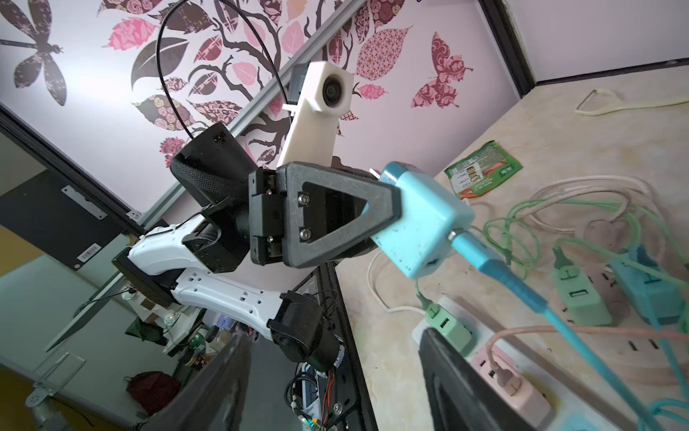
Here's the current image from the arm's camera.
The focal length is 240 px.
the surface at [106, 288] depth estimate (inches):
28
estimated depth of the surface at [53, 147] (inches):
22
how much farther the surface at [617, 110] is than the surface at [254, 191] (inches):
10
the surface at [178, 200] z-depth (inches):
25
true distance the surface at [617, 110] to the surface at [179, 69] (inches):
34
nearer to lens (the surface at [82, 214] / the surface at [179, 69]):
surface at [179, 69]
